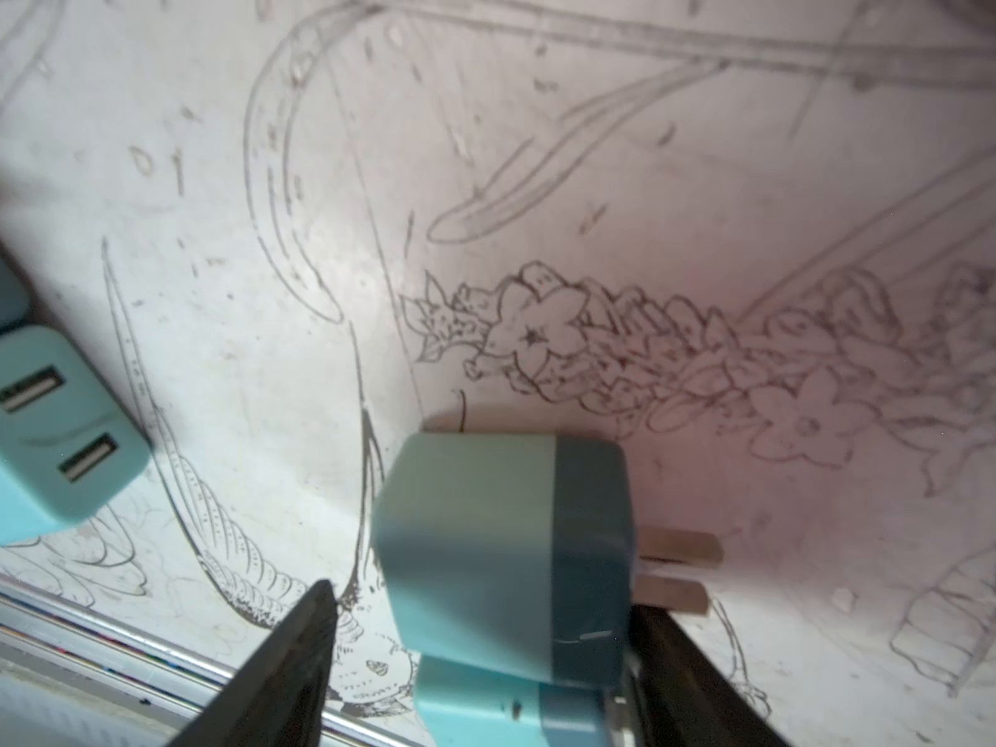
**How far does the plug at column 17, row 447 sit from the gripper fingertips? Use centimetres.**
The straight-line distance between the gripper tips and the plug at column 17, row 447 is 10.2 centimeters.

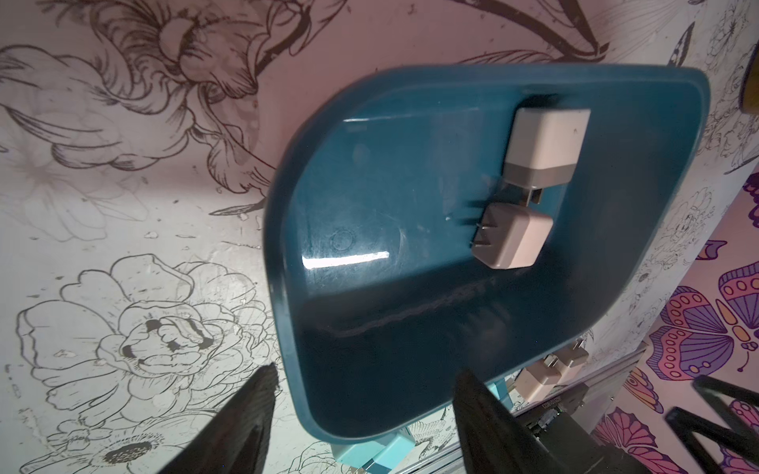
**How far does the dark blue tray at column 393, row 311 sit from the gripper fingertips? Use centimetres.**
The straight-line distance between the gripper tips and the dark blue tray is 9.9 centimeters.

